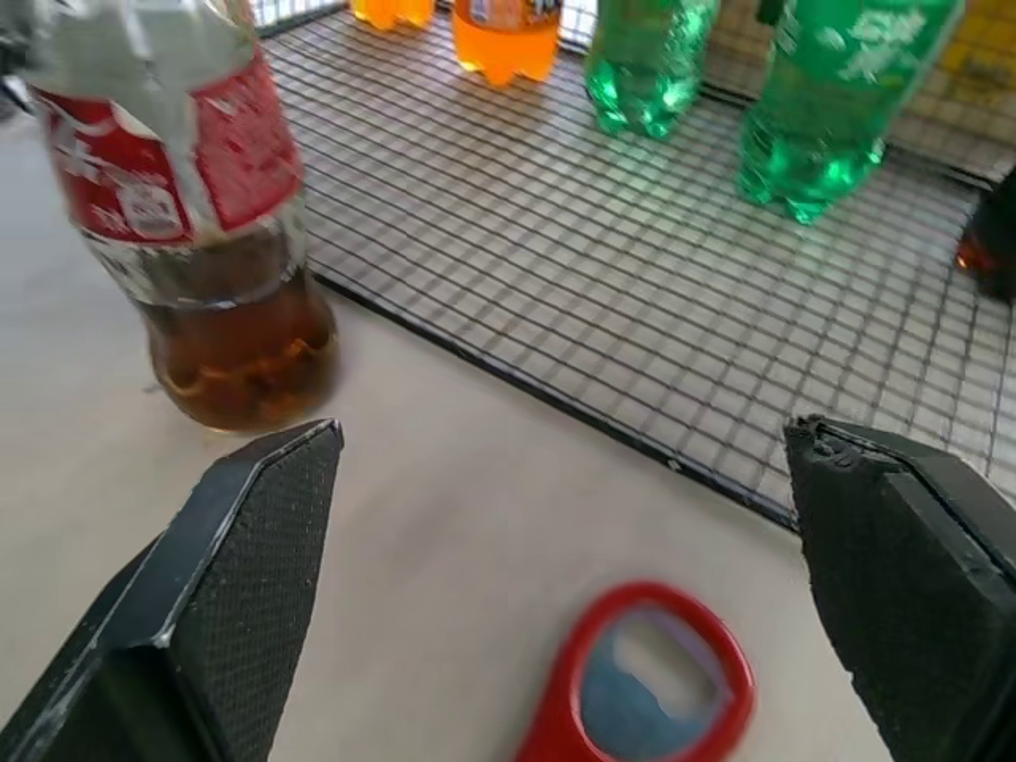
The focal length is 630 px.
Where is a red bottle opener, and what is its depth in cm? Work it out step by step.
Position in the image: (645, 699)
Edges: (551, 671), (751, 671)
Apparent size = 751 - 551 = 200 px
Physical size: about 5.1 cm
Distance = focal length * physical size / apparent size = 630 * 5.1 / 200 = 16.1 cm
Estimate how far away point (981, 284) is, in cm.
27.6
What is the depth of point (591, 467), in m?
0.200
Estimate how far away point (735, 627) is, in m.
0.168
